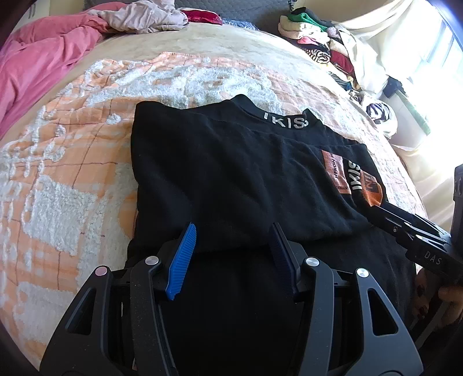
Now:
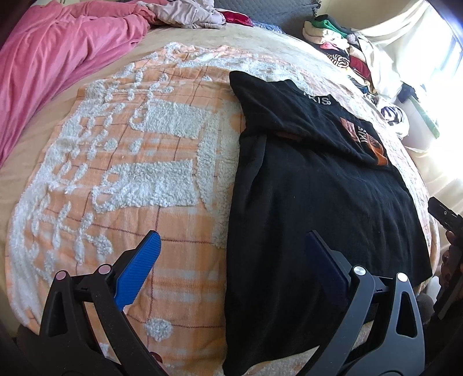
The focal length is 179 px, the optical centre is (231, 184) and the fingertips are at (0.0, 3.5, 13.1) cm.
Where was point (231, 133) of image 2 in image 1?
[118, 240]
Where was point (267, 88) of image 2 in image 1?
[185, 131]
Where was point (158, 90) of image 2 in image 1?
[49, 158]
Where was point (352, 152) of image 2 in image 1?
[335, 232]
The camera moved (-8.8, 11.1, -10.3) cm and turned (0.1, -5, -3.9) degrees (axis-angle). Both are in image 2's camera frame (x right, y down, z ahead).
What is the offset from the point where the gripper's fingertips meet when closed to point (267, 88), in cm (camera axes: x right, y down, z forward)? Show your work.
Same point in image 1: (185, 131)
Lens distortion: too large to triangulate
Depth by eye ≈ 26.8 cm
Right of the camera ≈ 6.1 cm
Down from the camera ≈ -16.3 cm
Offset = (right, down, depth) - fingertips = (6.1, -16.3, 26.8) - (0.0, 3.5, 13.1) = (6.1, -19.8, 13.7) cm
Between the fingers? no
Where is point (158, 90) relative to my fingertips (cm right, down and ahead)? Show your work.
Same point in image 1: (49, 158)
Lens distortion: too large to triangulate
Depth by eye ≈ 25.4 cm
Right of the camera ≈ -12.2 cm
Down from the camera ≈ -15.8 cm
Offset = (right, down, depth) - fingertips = (-12.2, -15.8, 25.4) - (0.0, 3.5, 13.1) = (-12.2, -19.3, 12.3) cm
Between the fingers? no
